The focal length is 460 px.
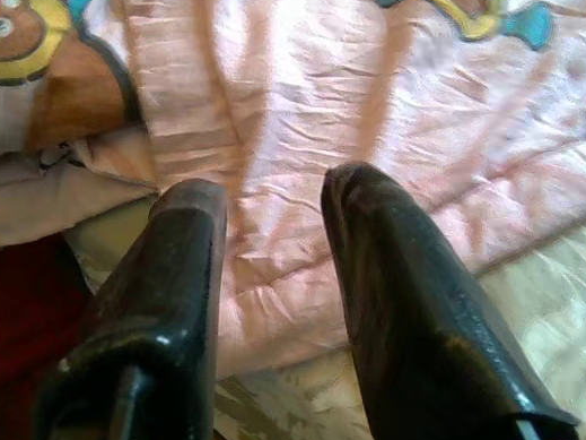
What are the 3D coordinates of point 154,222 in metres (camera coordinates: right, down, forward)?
(-0.024, 0.000, 0.077)

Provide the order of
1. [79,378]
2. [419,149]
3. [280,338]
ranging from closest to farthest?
1. [79,378]
2. [280,338]
3. [419,149]

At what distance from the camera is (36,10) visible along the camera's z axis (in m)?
0.276

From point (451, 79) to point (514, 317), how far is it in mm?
162

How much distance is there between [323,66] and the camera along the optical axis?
30.9cm

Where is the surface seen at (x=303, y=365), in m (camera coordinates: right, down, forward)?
(0.005, 0.083, 0.256)

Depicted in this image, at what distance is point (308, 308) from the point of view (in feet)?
0.812

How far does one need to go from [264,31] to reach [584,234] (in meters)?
0.235

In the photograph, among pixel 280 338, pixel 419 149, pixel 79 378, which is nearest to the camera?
pixel 79 378

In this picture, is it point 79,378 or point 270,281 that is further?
point 270,281

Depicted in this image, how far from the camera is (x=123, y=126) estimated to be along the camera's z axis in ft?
0.959

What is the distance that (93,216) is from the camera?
1.037 feet

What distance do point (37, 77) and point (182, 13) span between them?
10.0cm

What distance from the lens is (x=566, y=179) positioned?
28.3 cm

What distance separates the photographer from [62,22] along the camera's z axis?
0.281 metres

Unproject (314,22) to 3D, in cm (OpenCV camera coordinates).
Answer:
(1.4, -14.1, 32.8)

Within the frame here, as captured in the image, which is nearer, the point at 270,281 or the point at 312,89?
the point at 270,281

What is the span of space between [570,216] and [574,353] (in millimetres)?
82

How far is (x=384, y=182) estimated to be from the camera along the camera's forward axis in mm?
85

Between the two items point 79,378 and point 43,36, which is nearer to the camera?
point 79,378

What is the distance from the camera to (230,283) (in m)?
0.259

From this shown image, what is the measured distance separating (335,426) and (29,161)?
265 millimetres

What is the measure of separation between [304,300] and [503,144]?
0.163 meters
